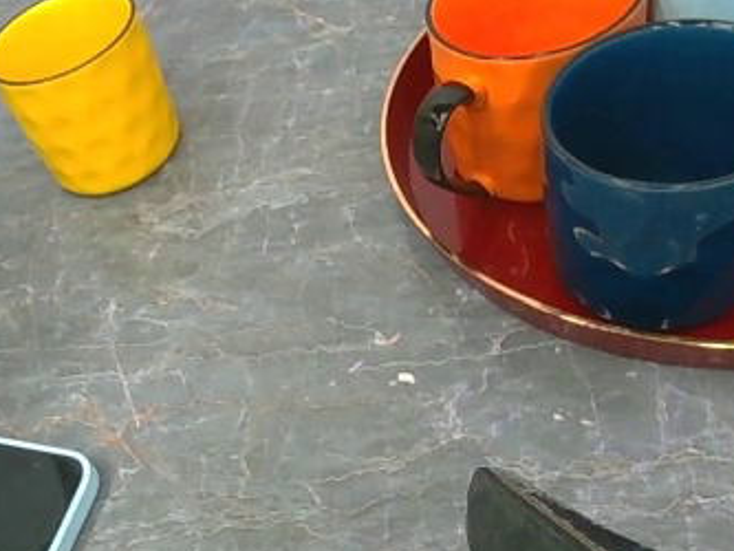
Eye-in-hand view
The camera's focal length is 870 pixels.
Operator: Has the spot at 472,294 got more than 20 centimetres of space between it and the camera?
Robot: yes
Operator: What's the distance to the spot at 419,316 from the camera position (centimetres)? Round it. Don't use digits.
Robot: forty centimetres
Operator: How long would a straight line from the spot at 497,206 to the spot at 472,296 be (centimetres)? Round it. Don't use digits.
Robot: five centimetres
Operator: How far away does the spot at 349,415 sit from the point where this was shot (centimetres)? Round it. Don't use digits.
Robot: thirty-seven centimetres
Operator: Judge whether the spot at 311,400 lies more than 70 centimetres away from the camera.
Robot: no
